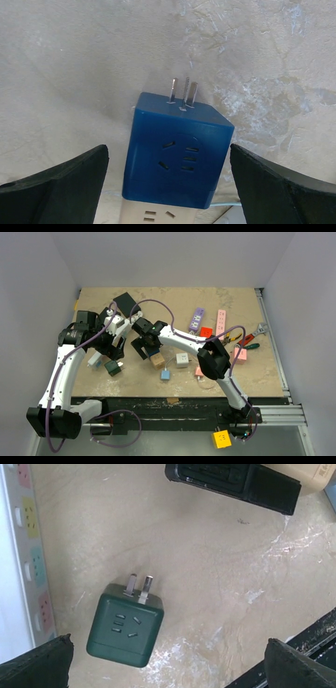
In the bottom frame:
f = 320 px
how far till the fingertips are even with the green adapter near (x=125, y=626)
About 7.7 cm.
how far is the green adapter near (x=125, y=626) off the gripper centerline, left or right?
I'd say 4.3 cm left.
